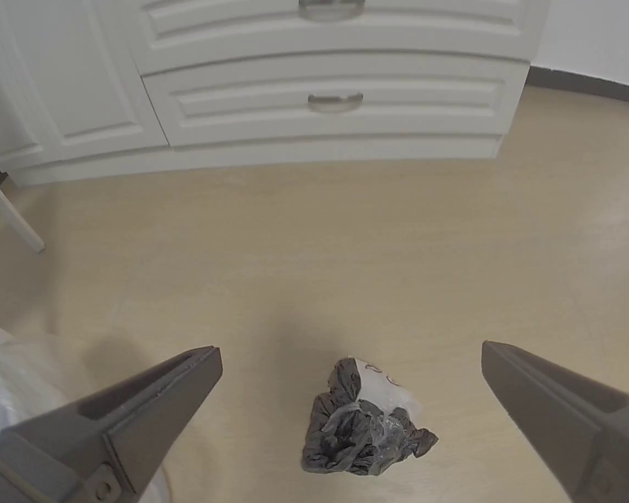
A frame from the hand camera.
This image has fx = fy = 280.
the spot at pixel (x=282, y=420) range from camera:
350 millimeters
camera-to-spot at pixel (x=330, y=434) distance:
211 millimeters
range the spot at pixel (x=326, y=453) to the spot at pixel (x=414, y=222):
415 millimeters
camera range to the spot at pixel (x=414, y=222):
514 millimeters
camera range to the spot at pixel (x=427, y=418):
326 millimeters
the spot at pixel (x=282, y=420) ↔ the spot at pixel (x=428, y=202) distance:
459 millimeters
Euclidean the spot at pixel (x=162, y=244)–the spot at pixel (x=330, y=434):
492 millimeters
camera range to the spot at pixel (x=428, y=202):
541 millimeters
